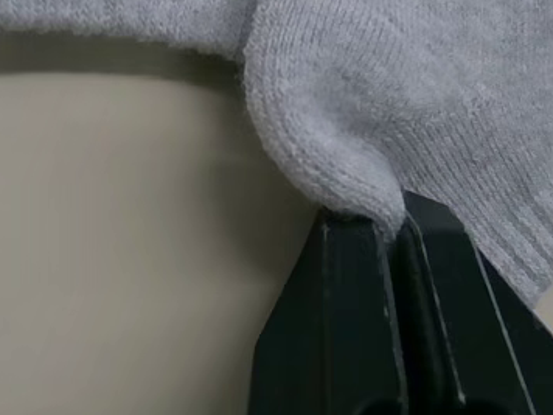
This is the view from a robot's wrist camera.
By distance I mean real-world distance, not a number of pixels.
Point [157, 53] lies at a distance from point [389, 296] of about 49 mm.
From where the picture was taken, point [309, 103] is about 82 mm away.
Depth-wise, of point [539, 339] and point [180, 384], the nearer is point [539, 339].
